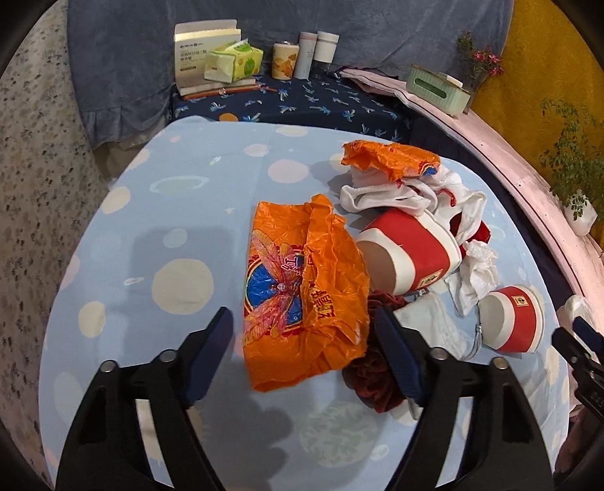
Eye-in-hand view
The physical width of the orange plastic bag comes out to 8.4 centimetres.
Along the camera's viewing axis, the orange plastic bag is 15.0 centimetres out.
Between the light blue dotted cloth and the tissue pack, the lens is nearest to the light blue dotted cloth.
